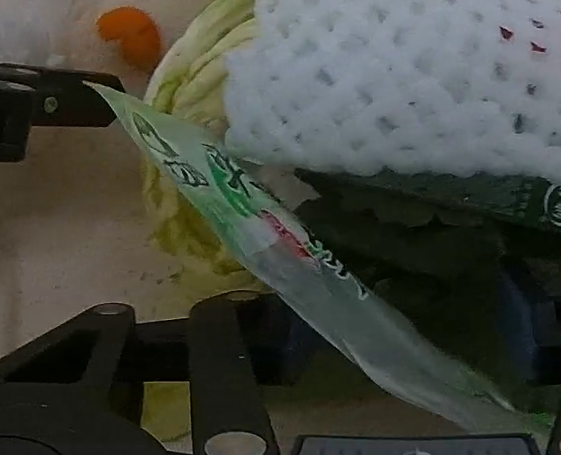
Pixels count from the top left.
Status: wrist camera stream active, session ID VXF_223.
How much deeper does the spot at x=170, y=26 sit in the image than the spot at x=423, y=88? Report lengths in mm.
134mm, approximately.

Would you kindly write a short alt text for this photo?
A black gripper near a shiny packet, with a bumpy white textured item and pale yellow-green folds behind it.

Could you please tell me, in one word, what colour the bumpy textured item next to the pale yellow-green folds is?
White

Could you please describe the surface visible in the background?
It is a plain, pale beige surface.

Say which is more distant from the camera: the spot at x=210, y=176 or the spot at x=147, y=227.
That would be the spot at x=147, y=227.

From the viewpoint of this shot, is the slippery green packet at x=290, y=239 under 200mm away? (Y/N)
Y

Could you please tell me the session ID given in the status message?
VXF_223

I'd like the distance from the camera to the spot at x=106, y=370. Report lengths in mm.
80mm, roughly.

